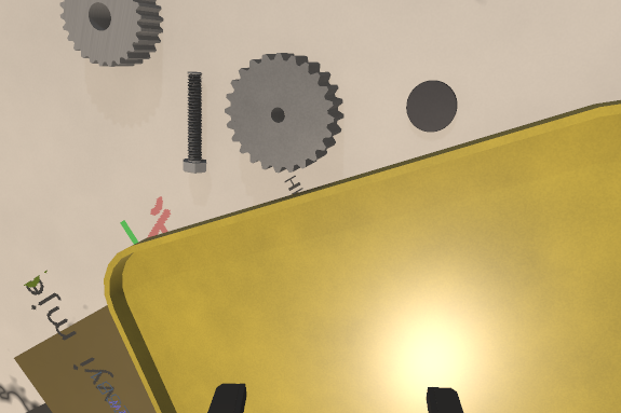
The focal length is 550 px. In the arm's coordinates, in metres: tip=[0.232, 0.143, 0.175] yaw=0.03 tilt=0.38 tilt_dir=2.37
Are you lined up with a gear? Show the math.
Gear: at (299, 105)
Where the gripper would land: (404, 255)
Offset right in the image ≈ -0.039 m
Offset up in the image ≈ 0.057 m
Image right, in the arm's axes = (cos(yaw), sin(yaw)) = (cos(0.03), sin(0.03)) = (1.000, 0.030)
Image up, in the arm's axes = (-sin(yaw), cos(yaw)) = (-0.030, 1.000)
Move = offset right * image right + offset up * image up = -0.039 * (1.000, 0.030) + 0.057 * (-0.030, 1.000) = (-0.041, 0.056) m
Target = tip + move = (0.232, 0.143) + (-0.041, 0.056) = (0.191, 0.199) m
Distance to move = sqrt((-0.041)^2 + 0.056^2) = 0.069 m
Lined up (within 0.02 m)? 0.069 >= 0.02, so no
